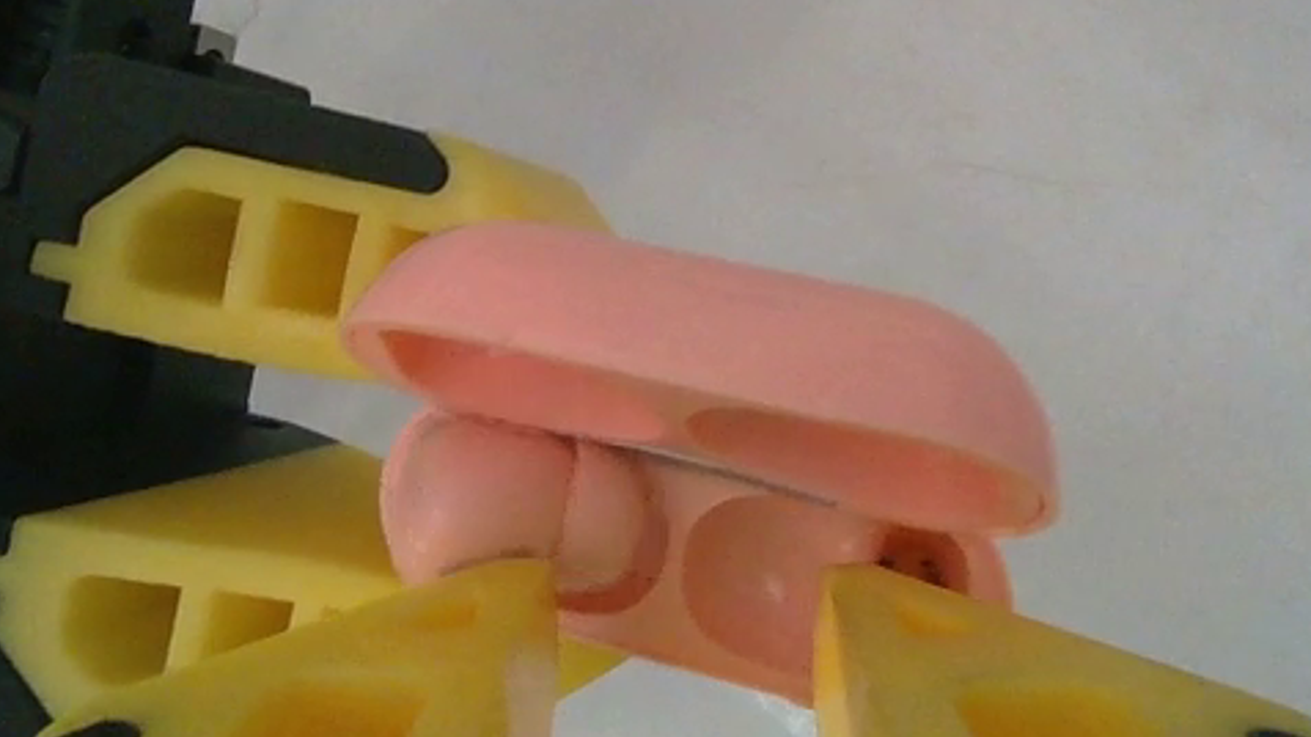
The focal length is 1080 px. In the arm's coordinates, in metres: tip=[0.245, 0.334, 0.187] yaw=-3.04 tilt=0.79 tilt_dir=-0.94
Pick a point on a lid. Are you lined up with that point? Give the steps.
Lid: pixel (704, 350)
Spot straight below the gripper: (711, 604)
Offset right in the picture ≈ 0.010 m
Offset up in the picture ≈ 0.021 m
Picture right, in the arm's axes = (cos(yaw), sin(yaw)) = (cos(-3.04), sin(-3.04)) = (-0.995, -0.101)
Picture up, in the arm's axes = (-sin(yaw), cos(yaw)) = (0.101, -0.995)
Move = offset right * picture right + offset up * picture up = 0.010 * (-0.995, -0.101) + 0.021 * (0.101, -0.995) = (-0.008, -0.022) m
Goal = tip + move = (0.245, 0.334) + (-0.008, -0.022) = (0.237, 0.312) m
Distance to move = sqrt((-0.008)^2 + (-0.022)^2) = 0.023 m
Lined up (within 0.02 m)? 0.023 >= 0.02, so no
